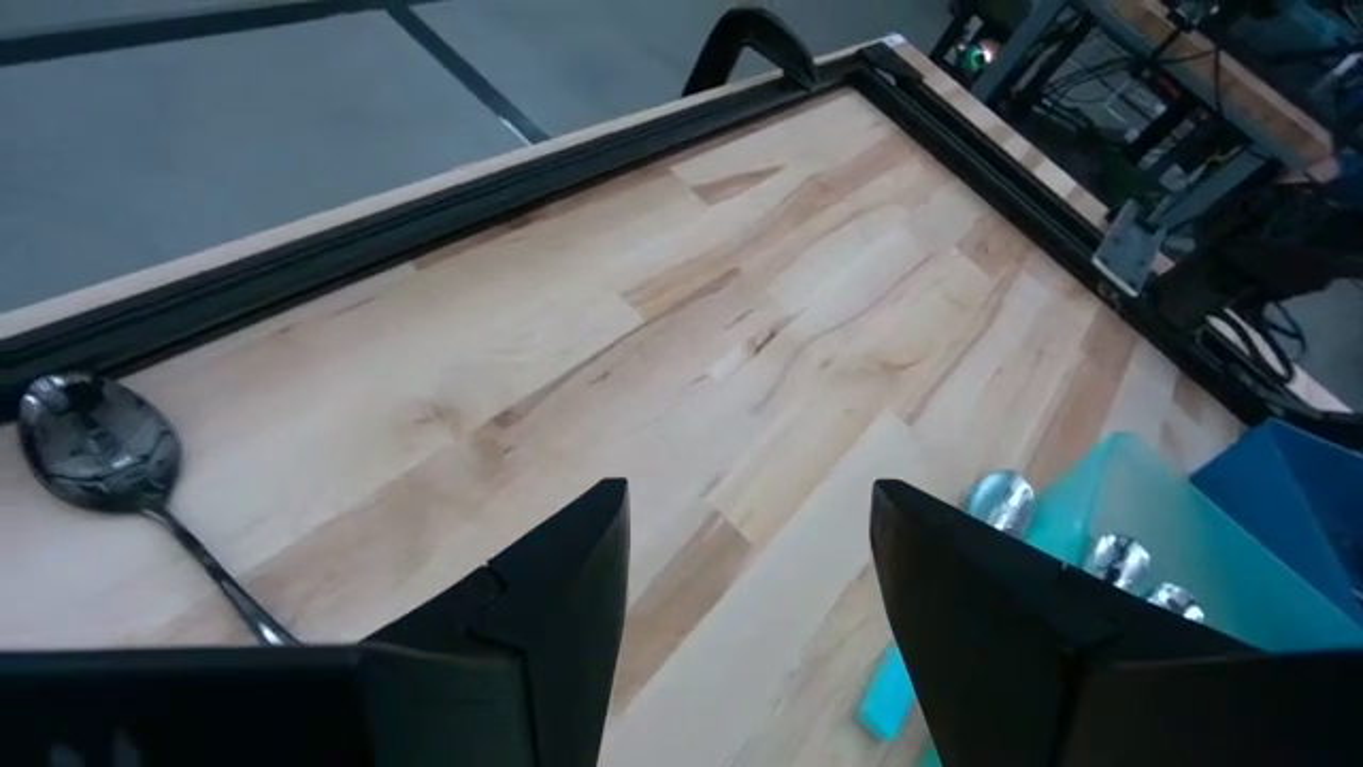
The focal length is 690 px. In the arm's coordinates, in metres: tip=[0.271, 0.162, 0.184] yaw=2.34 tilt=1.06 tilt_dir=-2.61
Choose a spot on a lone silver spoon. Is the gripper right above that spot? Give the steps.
Lone silver spoon: pixel (96, 435)
Going straight down, the gripper lands at: (515, 742)
Offset right in the image ≈ -0.158 m
Offset up in the image ≈ 0.077 m
Image right, in the arm's axes = (cos(yaw), sin(yaw)) = (cos(2.34), sin(2.34)) = (-0.696, 0.718)
Image up, in the arm's axes = (-sin(yaw), cos(yaw)) = (-0.718, -0.696)
Move = offset right × image right + offset up × image up = -0.158 × (-0.696, 0.718) + 0.077 × (-0.718, -0.696) = (0.055, -0.167) m
Target = tip + move = (0.271, 0.162) + (0.055, -0.167) = (0.326, -0.005) m
Length of the move = √(0.055² + (-0.167)²) = 0.176 m
Lined up (within 0.02 m)? 0.176 ≥ 0.02, so no
